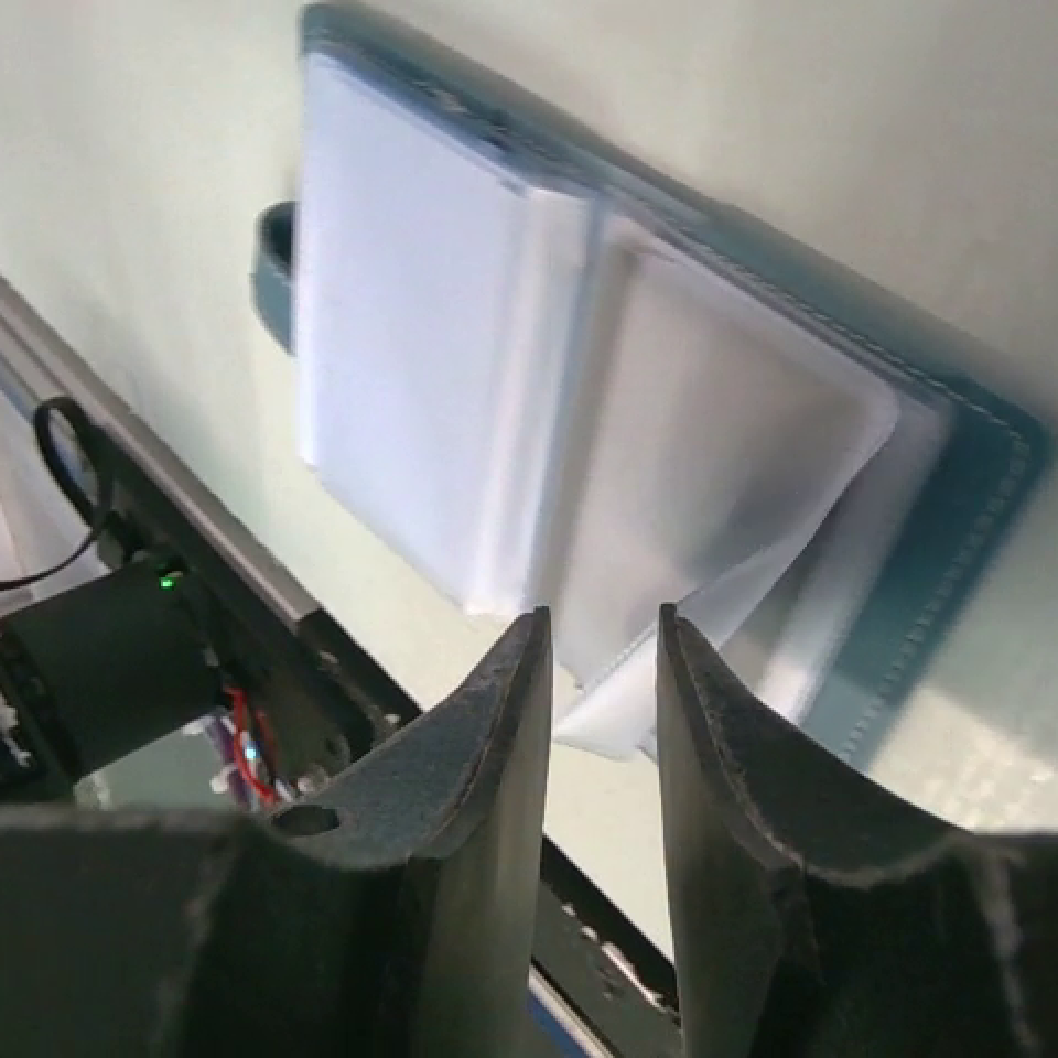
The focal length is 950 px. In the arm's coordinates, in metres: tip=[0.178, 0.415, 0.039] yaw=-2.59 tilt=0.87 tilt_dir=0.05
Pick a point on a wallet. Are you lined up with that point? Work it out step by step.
Wallet: pixel (633, 417)
Going straight down, the gripper lands at: (685, 589)
Gap right in the image ≈ -0.012 m
Gap up in the image ≈ 0.028 m
Image right, in the arm's axes = (cos(yaw), sin(yaw)) = (cos(-2.59), sin(-2.59)) = (-0.852, -0.524)
Image up, in the arm's axes = (-sin(yaw), cos(yaw)) = (0.524, -0.852)
Move = gap right × image right + gap up × image up = -0.012 × (-0.852, -0.524) + 0.028 × (0.524, -0.852) = (0.025, -0.018) m
Goal = tip + move = (0.178, 0.415) + (0.025, -0.018) = (0.203, 0.397) m
Distance to move = √(0.025² + (-0.018)²) = 0.031 m
Lined up (within 0.02 m)? 0.031 ≥ 0.02, so no
